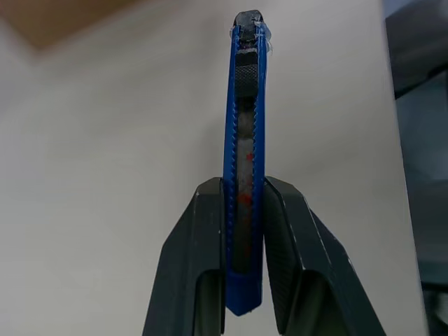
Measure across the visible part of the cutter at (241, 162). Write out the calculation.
Real size ≈ 1.4 cm
Edge pixels: (223, 162), (264, 163)
Apparent size = √((264 − 223)² + (163 − 162)²) = 41 px
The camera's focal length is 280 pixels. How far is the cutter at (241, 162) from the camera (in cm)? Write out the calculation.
Depth = focal length × real size ÷ apparent size = 280 × 1.4 ÷ 41 = 9.6 cm
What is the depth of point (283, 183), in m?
0.09
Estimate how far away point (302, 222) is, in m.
0.07
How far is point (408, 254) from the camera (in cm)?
12.4
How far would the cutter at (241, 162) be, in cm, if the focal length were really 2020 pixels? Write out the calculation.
Depth = focal length × real size ÷ apparent size = 2020 × 1.4 ÷ 41 = 69.0 cm
